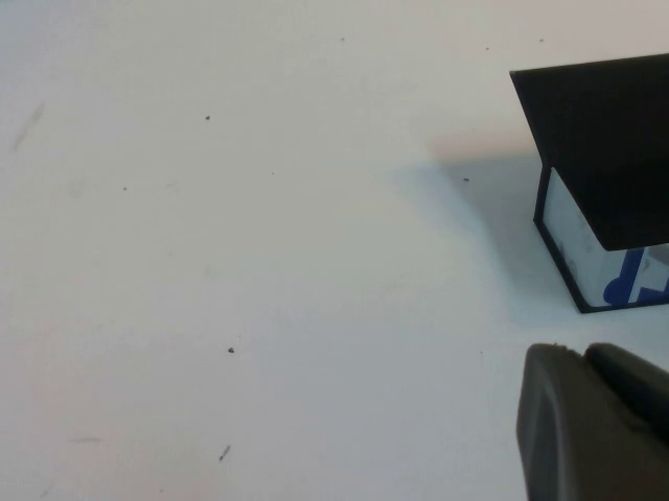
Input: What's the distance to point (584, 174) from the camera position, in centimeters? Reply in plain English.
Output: Relative to the camera, point (584, 174) sits at a depth of 27.8 centimetres.
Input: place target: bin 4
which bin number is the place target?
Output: The place target is bin 4.
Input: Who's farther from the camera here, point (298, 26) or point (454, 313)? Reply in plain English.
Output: In terms of distance to the camera, between point (298, 26) and point (454, 313) the larger belongs to point (298, 26).
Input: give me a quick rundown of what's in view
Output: A mostly bare, pale surface with small dark specks and scuffs fills the frame. At the right edge is a partly cut-off object with a flat black panel on top and white and blue below, casting a soft shadow. Dark gripper fingers show at the bottom right.
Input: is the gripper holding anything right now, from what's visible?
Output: No, nothing can be seen held in the visible part of the gripper.
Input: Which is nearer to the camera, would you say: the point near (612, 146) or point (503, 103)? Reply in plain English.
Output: Checking the point near (612, 146) against point (503, 103), the one with less depth is the point near (612, 146).
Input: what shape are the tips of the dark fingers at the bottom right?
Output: Rounded
